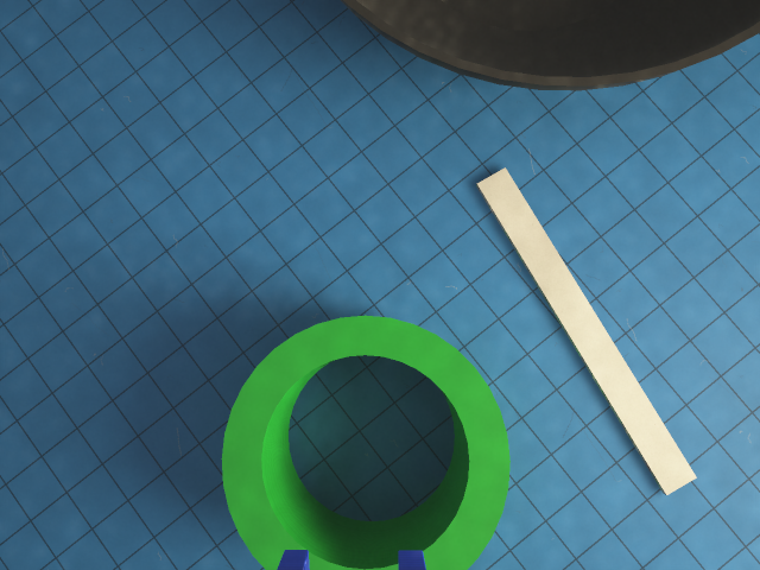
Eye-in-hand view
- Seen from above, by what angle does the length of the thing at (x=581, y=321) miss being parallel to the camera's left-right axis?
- About 60°.
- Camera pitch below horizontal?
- About 84°.
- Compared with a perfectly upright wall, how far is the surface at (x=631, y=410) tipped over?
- About 90°.
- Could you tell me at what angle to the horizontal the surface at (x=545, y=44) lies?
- About 38°.
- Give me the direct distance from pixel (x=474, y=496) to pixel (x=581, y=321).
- About 9.6 centimetres.
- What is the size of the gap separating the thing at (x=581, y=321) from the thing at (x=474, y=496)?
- About 4.8 centimetres.
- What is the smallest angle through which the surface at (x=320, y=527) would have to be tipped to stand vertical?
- About 0°.
